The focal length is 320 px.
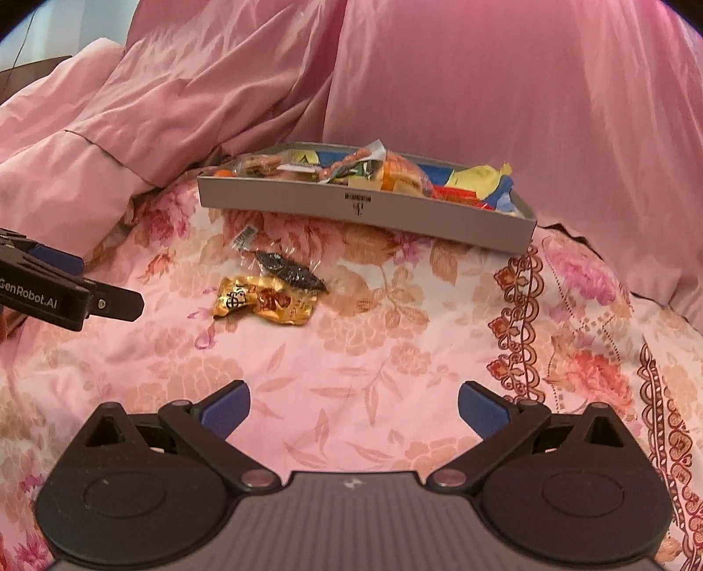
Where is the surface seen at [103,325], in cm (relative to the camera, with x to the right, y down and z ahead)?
(-24.5, 2.0, 24.7)

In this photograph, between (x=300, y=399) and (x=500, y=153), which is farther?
(x=500, y=153)

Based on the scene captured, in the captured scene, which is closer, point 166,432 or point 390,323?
point 166,432

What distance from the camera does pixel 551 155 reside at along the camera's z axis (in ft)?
1.50

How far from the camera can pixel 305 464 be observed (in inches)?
7.17

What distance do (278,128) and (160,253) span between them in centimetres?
28.4

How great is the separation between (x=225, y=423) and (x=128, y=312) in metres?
0.12

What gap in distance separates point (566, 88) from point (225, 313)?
643 millimetres

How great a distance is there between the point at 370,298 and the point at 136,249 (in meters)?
0.32

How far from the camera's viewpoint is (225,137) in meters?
0.42

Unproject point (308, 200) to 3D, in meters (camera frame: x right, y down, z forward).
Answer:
(-0.043, -0.098, 0.291)

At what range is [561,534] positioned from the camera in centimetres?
3.5

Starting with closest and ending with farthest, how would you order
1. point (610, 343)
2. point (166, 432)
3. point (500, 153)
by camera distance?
1. point (166, 432)
2. point (610, 343)
3. point (500, 153)

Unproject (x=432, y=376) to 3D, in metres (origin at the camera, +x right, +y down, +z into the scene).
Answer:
(0.061, 0.056, 0.244)

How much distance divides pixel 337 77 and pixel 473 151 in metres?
0.26

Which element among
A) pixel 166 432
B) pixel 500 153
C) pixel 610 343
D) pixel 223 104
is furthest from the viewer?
pixel 500 153

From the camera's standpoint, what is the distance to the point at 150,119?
1.056ft

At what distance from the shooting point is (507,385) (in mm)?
236

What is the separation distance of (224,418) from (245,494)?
0.05 m

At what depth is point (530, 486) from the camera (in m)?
0.05

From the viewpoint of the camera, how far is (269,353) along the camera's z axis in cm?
25.0

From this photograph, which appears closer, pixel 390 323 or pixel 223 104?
pixel 390 323

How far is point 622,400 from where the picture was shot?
0.705ft
